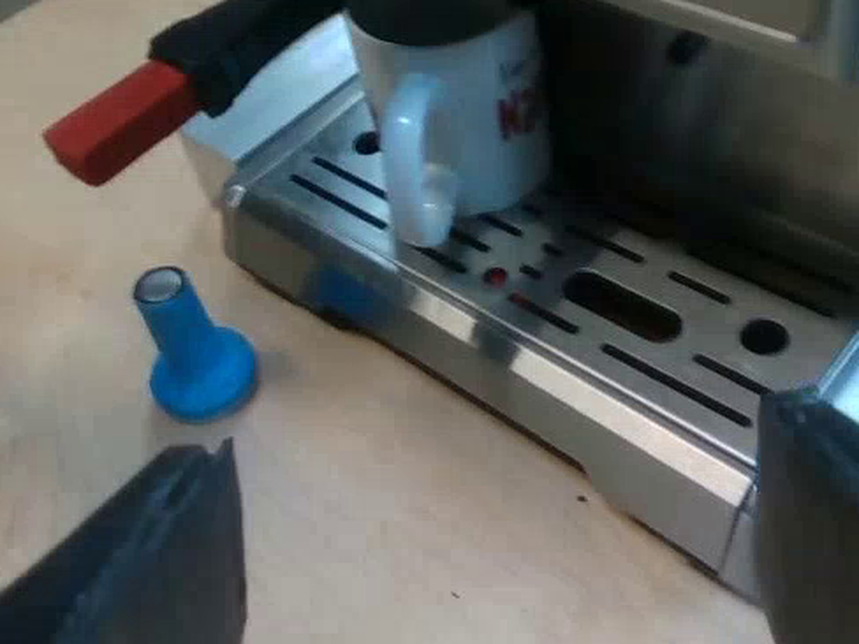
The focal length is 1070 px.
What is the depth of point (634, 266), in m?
0.457
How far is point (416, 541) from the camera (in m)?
0.443
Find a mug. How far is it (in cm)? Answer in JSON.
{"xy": [451, 101], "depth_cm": 44.2}
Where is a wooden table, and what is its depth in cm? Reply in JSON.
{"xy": [30, 347], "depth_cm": 55.0}
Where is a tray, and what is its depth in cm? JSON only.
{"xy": [592, 380], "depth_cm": 41.8}
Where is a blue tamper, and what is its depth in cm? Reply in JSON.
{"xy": [196, 354], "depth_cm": 48.9}
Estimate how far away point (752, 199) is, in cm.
46.3
